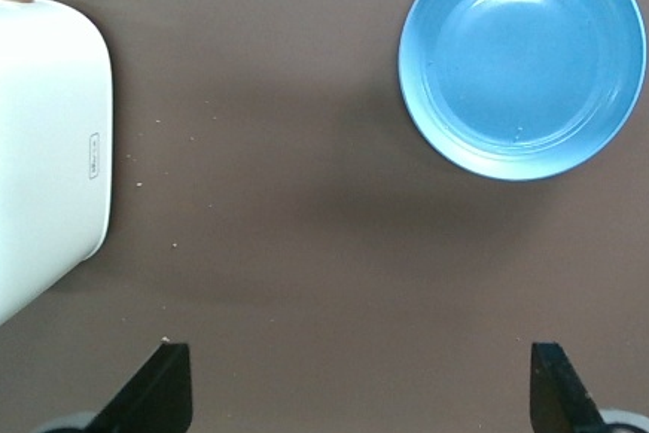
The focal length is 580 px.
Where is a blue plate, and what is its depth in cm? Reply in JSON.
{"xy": [521, 60], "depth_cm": 48.0}
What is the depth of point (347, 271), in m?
0.536
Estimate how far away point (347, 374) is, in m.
0.563
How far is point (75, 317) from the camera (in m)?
0.550
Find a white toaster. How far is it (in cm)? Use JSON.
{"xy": [15, 79], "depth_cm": 36.3}
